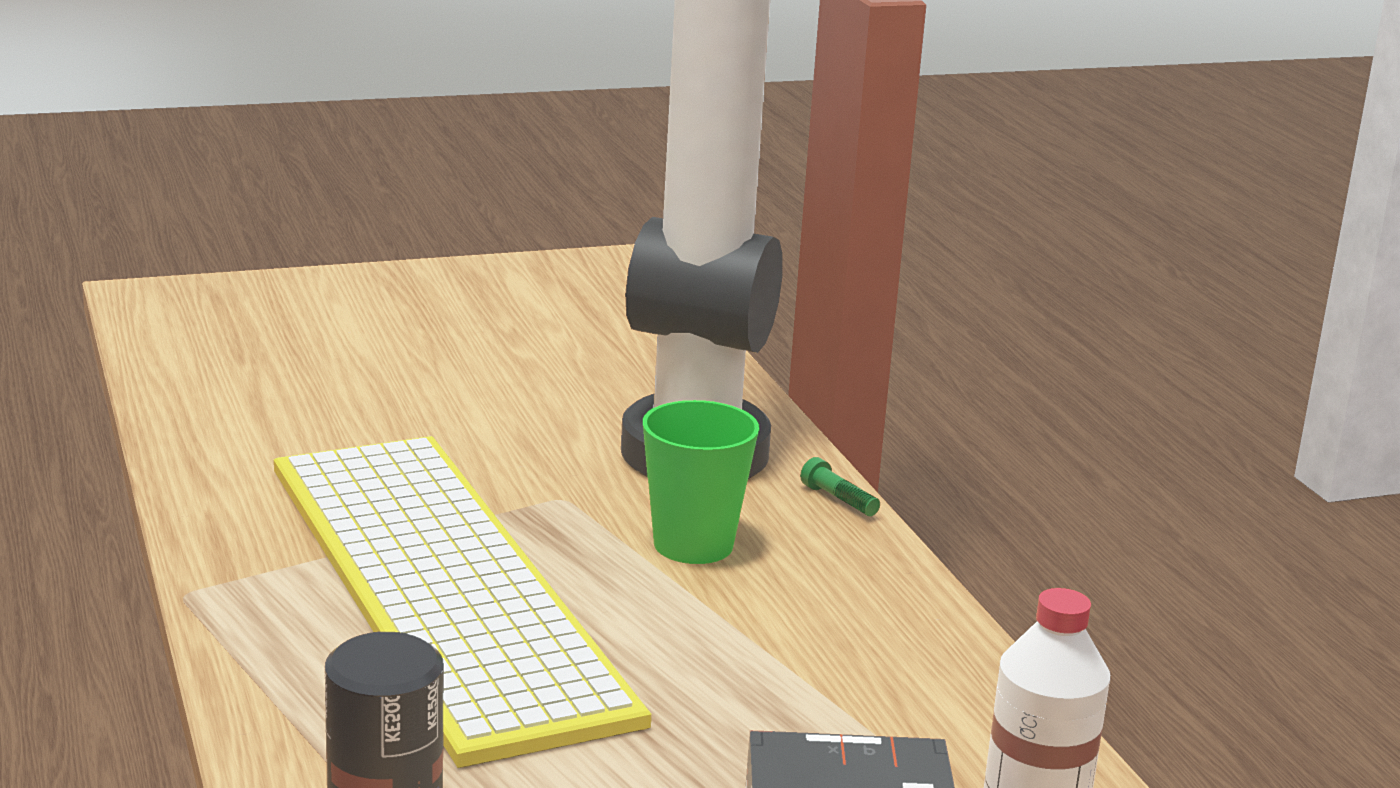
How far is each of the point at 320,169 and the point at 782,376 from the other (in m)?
1.570

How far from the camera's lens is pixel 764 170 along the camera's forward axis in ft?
17.660

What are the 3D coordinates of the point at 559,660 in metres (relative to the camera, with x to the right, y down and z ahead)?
(-0.092, 0.175, 1.396)

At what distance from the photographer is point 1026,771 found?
124.6cm

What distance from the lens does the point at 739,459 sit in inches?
60.21

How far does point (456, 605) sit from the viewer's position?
1.454 meters

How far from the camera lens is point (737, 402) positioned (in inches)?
66.61

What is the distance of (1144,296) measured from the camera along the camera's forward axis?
470.8 centimetres

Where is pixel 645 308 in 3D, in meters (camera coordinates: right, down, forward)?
(-0.042, -0.066, 1.644)

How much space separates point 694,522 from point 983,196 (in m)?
3.857

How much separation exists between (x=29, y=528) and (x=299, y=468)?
198.4 cm

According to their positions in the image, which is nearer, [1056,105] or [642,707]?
[642,707]

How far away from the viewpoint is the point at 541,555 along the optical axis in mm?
1562

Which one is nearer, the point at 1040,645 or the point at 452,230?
the point at 1040,645

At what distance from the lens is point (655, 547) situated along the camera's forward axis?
1.581 m

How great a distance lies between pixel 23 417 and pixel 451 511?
2.472 meters

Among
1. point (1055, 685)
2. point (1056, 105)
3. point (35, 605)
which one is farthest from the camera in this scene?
point (1056, 105)
